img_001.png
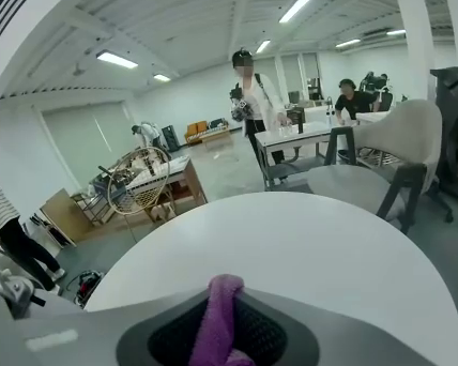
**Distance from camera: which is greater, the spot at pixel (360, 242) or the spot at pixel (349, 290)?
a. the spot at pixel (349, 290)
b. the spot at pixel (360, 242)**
b

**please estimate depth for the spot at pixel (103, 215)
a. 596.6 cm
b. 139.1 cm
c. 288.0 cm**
c

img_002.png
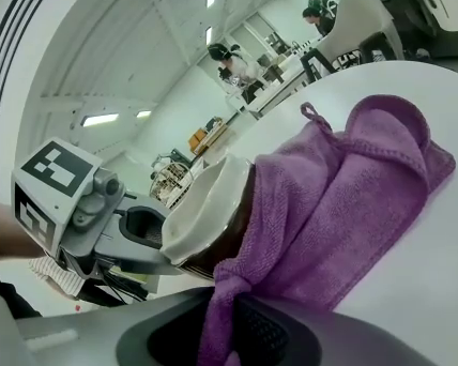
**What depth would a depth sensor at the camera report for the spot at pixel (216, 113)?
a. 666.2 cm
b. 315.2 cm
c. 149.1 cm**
a

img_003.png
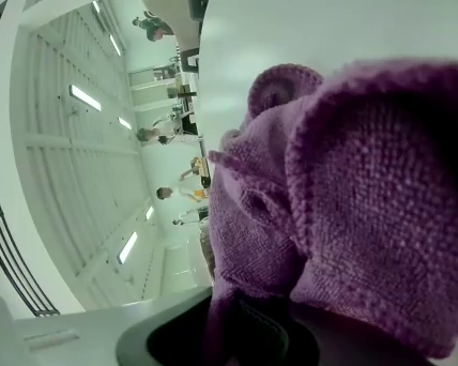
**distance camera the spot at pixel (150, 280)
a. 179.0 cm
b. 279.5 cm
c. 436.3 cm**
c

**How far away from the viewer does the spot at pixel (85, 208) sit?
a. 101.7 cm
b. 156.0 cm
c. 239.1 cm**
c

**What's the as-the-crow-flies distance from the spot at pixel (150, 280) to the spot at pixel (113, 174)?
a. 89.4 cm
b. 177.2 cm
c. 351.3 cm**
c

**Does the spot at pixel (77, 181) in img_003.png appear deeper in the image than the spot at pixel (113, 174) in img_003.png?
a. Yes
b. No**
b

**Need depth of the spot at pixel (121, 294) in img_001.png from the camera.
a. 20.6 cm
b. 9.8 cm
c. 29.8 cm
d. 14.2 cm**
a

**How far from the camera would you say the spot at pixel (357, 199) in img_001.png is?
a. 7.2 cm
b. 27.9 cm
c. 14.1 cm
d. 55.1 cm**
d

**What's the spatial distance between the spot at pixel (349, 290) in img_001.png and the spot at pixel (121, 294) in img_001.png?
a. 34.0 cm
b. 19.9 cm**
a

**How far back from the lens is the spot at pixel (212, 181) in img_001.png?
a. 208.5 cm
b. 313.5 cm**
b

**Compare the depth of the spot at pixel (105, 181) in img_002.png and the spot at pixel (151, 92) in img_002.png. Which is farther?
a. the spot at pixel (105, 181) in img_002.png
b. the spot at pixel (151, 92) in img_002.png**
b

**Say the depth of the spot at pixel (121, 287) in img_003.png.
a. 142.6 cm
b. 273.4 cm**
b

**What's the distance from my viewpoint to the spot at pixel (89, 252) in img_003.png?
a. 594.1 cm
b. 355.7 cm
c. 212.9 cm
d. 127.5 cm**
c

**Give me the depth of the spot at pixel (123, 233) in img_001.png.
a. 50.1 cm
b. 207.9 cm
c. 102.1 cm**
b

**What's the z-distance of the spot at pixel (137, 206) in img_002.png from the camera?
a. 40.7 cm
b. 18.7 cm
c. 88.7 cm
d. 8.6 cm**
b

